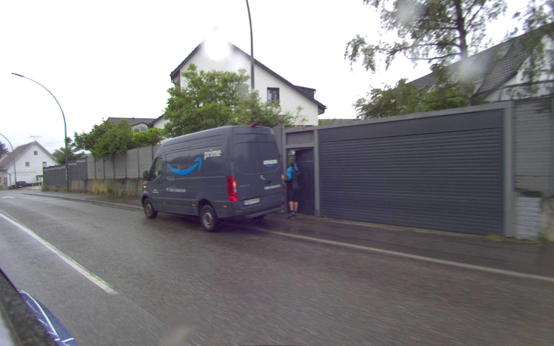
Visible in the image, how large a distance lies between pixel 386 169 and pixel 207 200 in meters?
4.76

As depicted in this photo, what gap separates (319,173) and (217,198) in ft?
10.7

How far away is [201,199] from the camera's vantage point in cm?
761

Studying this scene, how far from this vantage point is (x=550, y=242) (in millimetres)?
5109

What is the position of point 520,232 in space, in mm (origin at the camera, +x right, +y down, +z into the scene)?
(4867, 1152, 5655)

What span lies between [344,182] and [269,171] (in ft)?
7.19

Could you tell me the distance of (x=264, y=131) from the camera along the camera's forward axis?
7.59 metres

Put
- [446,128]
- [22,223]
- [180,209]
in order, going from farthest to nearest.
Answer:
[22,223] → [180,209] → [446,128]

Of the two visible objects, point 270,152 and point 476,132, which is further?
point 270,152

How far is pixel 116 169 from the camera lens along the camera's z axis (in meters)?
19.5

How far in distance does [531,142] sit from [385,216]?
10.8ft

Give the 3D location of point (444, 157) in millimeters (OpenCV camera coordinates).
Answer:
(3879, -316, 6500)

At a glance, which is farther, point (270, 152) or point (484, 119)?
point (270, 152)

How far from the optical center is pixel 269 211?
7239 mm

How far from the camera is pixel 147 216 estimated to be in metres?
10.00

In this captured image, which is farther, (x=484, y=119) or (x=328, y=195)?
(x=328, y=195)

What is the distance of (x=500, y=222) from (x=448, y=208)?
0.95 metres

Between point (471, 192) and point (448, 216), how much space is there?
685mm

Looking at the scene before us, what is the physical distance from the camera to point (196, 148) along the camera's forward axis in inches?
305

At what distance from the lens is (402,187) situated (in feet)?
23.5

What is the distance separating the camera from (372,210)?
25.1 ft

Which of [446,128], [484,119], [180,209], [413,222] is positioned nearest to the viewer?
[484,119]

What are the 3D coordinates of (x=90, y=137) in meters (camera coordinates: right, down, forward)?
(-13.07, -2.44, 20.65)
